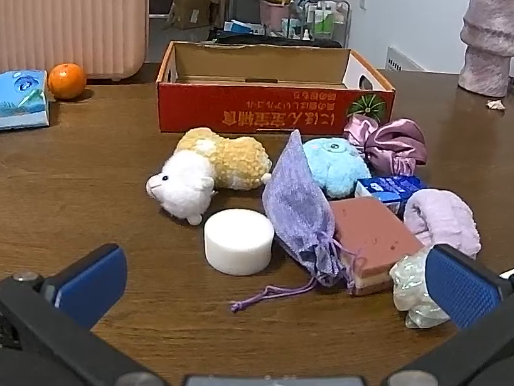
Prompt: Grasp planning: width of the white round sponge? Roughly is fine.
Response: 2 inches

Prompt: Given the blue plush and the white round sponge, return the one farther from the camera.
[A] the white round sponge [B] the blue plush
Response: [B] the blue plush

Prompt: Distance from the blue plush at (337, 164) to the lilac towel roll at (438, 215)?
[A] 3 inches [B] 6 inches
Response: [B] 6 inches

